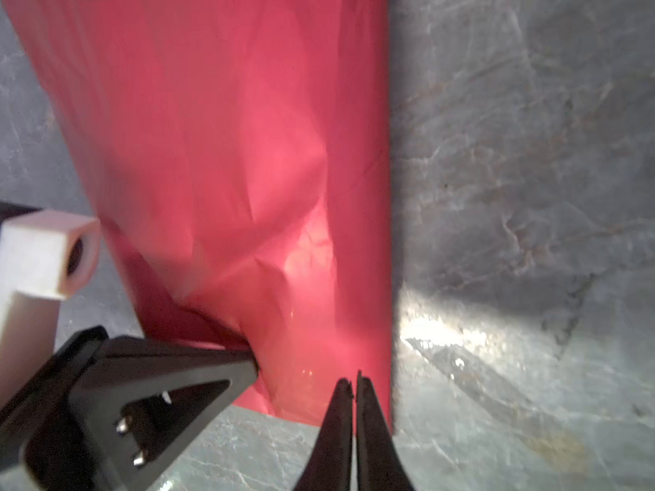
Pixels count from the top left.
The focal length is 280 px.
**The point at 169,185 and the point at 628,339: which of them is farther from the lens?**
The point at 169,185

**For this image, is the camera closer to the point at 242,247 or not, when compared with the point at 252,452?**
Yes

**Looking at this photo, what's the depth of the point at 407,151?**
4.4 inches

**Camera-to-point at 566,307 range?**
3.8 inches

